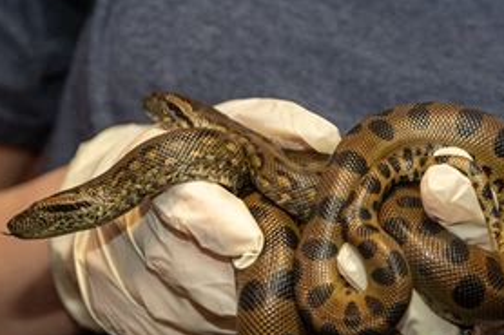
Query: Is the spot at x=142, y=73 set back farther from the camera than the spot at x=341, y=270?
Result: Yes.
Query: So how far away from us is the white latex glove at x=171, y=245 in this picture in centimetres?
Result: 55.1 centimetres.
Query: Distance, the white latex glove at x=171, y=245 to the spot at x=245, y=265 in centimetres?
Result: 3.2 centimetres.
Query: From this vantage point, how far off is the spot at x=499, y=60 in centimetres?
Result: 61.5 centimetres.
